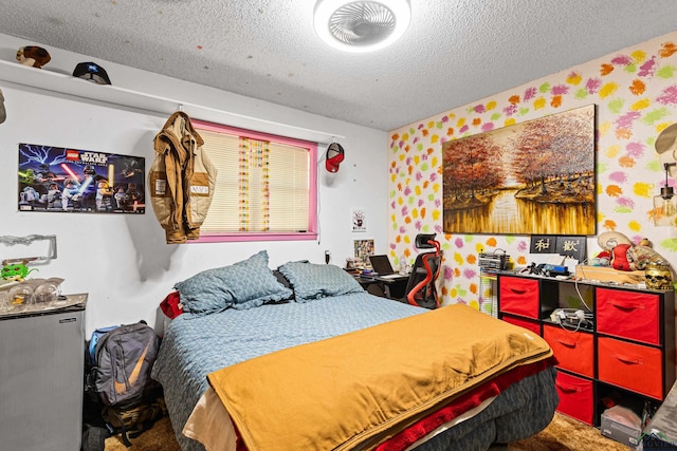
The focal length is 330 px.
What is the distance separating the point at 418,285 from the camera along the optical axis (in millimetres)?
3104

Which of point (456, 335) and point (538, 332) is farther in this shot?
point (538, 332)

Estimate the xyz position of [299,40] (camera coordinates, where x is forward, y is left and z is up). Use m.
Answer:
(2.18, 0.26, 1.23)

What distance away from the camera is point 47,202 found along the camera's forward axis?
89.1 inches

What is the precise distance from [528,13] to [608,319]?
1965mm

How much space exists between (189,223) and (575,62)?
10.4 ft

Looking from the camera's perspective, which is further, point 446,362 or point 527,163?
point 527,163

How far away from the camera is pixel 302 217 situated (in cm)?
356

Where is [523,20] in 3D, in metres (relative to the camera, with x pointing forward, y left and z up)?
(1.99, -1.11, 1.24)

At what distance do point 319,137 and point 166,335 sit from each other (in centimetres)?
229

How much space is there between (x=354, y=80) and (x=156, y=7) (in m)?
1.49

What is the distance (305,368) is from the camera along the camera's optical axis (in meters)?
1.29

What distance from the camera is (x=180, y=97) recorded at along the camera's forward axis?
2789 millimetres

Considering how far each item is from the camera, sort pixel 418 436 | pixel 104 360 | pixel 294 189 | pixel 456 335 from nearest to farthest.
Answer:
pixel 418 436 < pixel 456 335 < pixel 104 360 < pixel 294 189

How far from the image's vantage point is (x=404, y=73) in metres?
2.65

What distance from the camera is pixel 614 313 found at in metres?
2.11

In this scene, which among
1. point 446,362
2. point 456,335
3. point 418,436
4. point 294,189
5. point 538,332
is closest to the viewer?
point 418,436

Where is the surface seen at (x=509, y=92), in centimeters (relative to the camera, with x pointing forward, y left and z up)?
(297, -154, 120)

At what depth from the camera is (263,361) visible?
1352 mm

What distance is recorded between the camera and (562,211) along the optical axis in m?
2.63

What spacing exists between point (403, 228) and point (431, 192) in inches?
22.7

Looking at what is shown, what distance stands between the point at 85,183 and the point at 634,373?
3.86 metres

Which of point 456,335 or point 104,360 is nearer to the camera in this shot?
point 456,335
